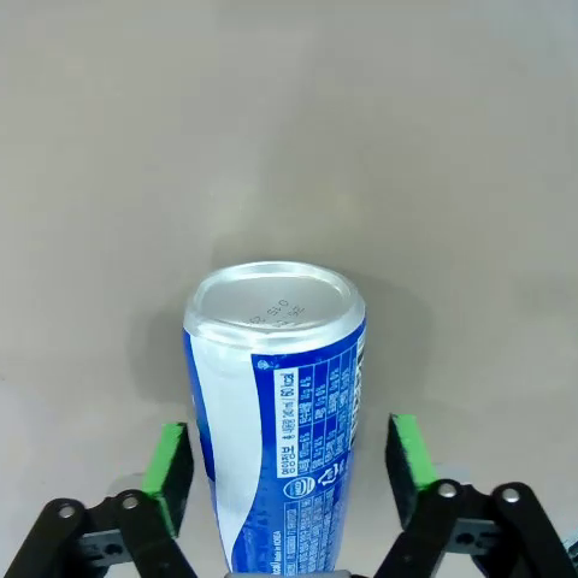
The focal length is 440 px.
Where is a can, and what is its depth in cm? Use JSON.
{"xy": [272, 328], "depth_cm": 9.4}
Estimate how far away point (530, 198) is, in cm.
10.9
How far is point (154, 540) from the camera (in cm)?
7.6
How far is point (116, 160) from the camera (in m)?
0.11
